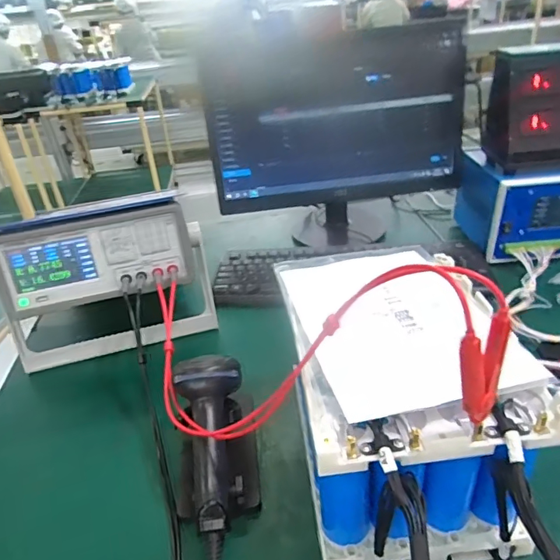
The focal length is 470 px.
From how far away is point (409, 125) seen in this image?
2.617 ft

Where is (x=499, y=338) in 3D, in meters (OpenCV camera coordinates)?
(0.127, 0.034, 0.270)

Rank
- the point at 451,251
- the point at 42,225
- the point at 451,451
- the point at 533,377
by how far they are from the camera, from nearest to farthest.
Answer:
the point at 451,451, the point at 533,377, the point at 42,225, the point at 451,251

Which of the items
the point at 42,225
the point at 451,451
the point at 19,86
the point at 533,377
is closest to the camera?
the point at 451,451

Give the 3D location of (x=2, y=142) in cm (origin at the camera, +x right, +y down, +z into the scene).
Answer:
(-60.3, -29.8, 101.4)

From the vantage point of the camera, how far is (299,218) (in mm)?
984

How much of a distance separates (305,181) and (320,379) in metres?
0.565

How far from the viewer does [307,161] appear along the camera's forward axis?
83.3 centimetres

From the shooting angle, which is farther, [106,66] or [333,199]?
[106,66]

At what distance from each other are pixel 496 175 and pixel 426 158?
5.25 inches

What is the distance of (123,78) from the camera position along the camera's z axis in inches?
96.13

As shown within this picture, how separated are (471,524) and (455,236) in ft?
1.926

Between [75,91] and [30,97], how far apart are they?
0.705ft

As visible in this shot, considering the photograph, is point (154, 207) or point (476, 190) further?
point (476, 190)

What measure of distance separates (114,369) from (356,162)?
52.5 centimetres

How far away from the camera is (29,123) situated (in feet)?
7.604

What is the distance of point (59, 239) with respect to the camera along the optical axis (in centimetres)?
56.8

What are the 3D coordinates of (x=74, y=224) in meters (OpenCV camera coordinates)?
(-0.251, -0.068, 0.569)

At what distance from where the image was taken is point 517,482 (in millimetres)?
289

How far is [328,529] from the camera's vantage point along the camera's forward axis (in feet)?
1.259

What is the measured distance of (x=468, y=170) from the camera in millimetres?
793

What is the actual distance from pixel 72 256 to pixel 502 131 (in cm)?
63.0
